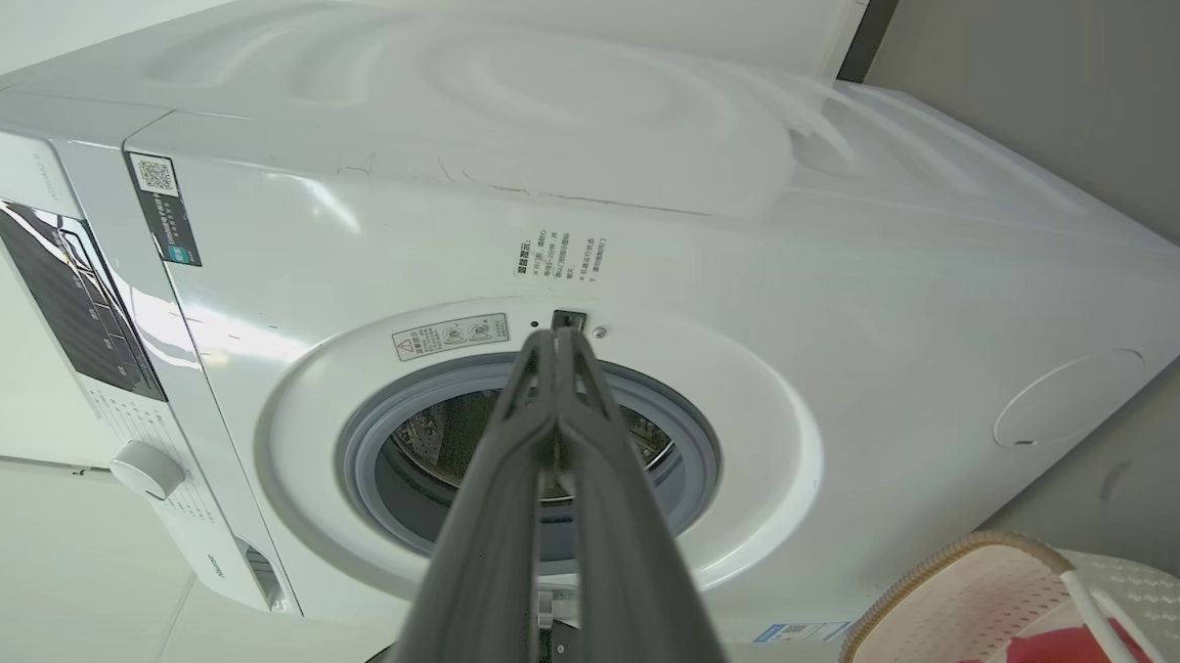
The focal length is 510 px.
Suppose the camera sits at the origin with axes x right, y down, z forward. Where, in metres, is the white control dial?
(-0.331, 0.128, 0.404)
